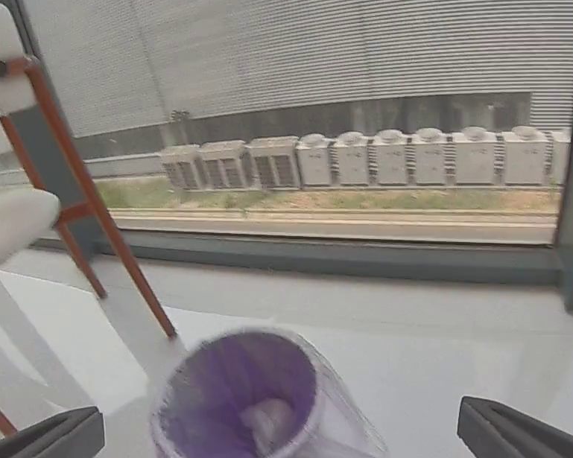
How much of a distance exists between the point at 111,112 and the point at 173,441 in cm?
95.6

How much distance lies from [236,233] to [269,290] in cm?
23.7

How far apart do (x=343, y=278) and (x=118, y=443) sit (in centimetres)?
61.3

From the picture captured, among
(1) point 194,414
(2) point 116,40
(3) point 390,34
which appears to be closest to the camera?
(1) point 194,414

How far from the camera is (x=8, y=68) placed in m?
0.467

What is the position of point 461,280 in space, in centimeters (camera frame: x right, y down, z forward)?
(39.5, 11.7, 82.6)

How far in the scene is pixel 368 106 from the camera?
81.5 centimetres

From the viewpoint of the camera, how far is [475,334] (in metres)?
0.700

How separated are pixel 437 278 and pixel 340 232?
0.889ft

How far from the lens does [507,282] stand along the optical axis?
30.79 inches

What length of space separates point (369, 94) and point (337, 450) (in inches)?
26.78

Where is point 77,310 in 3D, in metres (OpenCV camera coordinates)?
(-0.610, 0.239, 1.034)

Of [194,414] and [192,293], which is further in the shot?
[192,293]

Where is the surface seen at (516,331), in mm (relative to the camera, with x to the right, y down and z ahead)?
(451, 203, 678)

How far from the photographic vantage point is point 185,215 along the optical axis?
47.53 inches

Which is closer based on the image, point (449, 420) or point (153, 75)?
point (449, 420)

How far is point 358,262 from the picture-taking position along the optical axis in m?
0.909

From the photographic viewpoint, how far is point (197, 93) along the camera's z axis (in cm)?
95.0

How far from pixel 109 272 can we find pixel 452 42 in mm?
1142

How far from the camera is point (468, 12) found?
621 mm

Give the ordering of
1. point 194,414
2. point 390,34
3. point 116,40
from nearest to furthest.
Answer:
1. point 194,414
2. point 390,34
3. point 116,40

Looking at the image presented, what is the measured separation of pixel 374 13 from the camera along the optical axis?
692 mm

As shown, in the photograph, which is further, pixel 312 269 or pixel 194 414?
pixel 312 269
